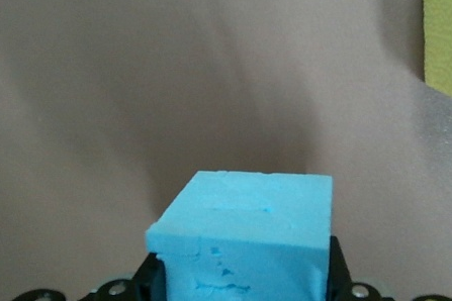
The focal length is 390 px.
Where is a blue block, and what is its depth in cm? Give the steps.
Position in the image: (241, 240)
Edges: (166, 264), (328, 264)
Apparent size = 328 - 166 = 162 px
Actual size: about 5.3 cm
Distance = focal length * actual size / apparent size = 390 * 5.3 / 162 = 12.8 cm
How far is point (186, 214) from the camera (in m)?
0.142
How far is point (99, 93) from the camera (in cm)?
20.8
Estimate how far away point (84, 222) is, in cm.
22.7
